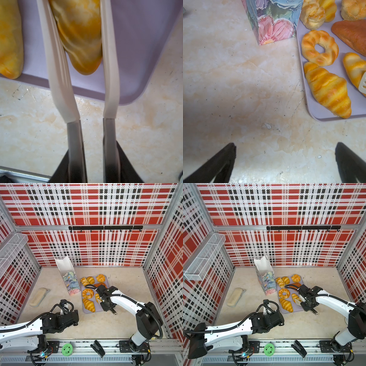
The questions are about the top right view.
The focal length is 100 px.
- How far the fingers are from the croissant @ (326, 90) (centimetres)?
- 16.1cm
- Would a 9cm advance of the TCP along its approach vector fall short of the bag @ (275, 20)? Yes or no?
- Yes
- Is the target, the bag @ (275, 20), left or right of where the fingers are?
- Left
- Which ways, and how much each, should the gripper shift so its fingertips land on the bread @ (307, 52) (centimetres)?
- 6.1cm right, 5.1cm up, 21.5cm forward
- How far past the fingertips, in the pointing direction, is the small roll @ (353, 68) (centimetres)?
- 18.7cm
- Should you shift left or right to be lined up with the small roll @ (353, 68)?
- Right
